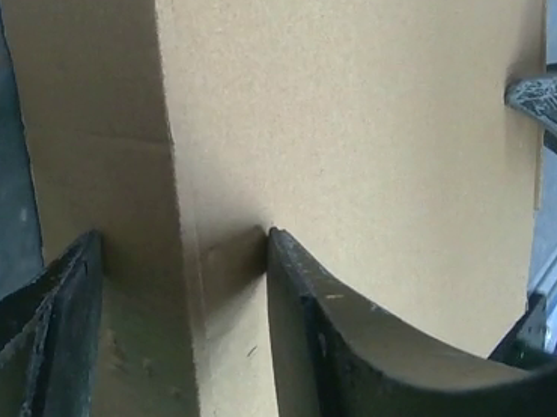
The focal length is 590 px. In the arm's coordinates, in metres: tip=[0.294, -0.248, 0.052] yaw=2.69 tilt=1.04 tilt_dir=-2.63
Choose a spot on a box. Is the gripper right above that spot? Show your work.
Box: pixel (273, 12)
Where the gripper would land: (185, 248)
Offset right in the picture ≈ 0.012 m
Offset up in the picture ≈ 0.058 m
Picture right, in the arm's axes = (cos(yaw), sin(yaw)) = (cos(2.69), sin(2.69)) = (-0.900, 0.436)
Picture up, in the arm's axes = (-sin(yaw), cos(yaw)) = (-0.436, -0.900)
Move = offset right × picture right + offset up × picture up = 0.012 × (-0.900, 0.436) + 0.058 × (-0.436, -0.900) = (-0.036, -0.047) m
Goal = tip + move = (0.294, -0.248) + (-0.036, -0.047) = (0.258, -0.295) m
Length of the move = √((-0.036)² + (-0.047)²) = 0.059 m
Lined up (within 0.02 m)? 0.059 ≥ 0.02, so no
